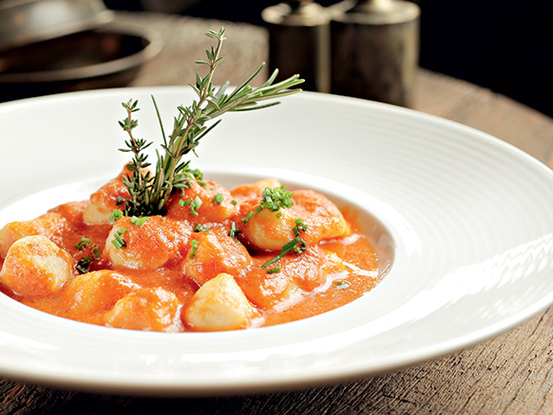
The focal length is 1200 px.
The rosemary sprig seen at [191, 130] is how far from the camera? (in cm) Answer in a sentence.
Its depth is about 41.1 cm.
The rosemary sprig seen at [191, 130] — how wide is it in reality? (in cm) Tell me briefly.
Approximately 2.1 cm.
